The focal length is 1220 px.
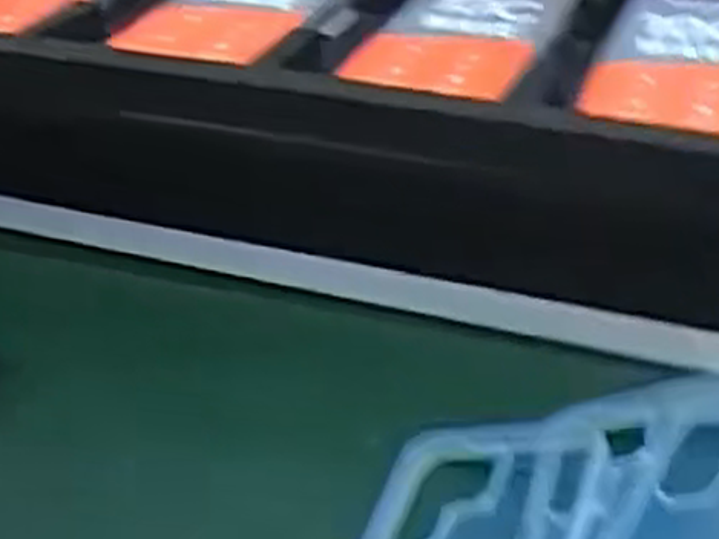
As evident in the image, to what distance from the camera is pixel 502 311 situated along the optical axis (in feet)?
1.81

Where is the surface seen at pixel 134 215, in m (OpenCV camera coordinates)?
(-0.109, -0.027, 0.607)

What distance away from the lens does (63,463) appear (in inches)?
20.27

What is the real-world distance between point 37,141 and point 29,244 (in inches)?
2.80

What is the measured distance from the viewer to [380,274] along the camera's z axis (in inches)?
22.34

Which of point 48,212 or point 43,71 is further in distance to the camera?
point 48,212

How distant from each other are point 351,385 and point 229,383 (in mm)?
54

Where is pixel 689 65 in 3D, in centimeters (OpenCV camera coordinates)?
(14.9, -9.3, 54.5)

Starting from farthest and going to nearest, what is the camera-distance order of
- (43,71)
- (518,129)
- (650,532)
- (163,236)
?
(163,236), (43,71), (518,129), (650,532)

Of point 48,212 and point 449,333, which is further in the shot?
point 48,212

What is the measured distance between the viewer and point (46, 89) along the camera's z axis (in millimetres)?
550

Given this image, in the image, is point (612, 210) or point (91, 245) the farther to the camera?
point (91, 245)

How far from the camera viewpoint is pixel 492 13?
1.982ft

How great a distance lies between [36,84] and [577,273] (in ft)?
0.82

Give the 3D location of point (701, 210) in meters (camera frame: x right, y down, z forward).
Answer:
(0.134, -0.023, 0.471)

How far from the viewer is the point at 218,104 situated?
0.52 metres

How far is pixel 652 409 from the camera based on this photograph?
0.47 meters

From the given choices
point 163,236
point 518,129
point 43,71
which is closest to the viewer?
point 518,129

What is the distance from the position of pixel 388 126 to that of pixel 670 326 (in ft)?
0.49

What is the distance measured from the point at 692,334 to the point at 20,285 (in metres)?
0.32

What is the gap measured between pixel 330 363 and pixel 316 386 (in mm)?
13

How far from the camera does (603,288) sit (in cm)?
52.3

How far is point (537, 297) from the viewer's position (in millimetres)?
541
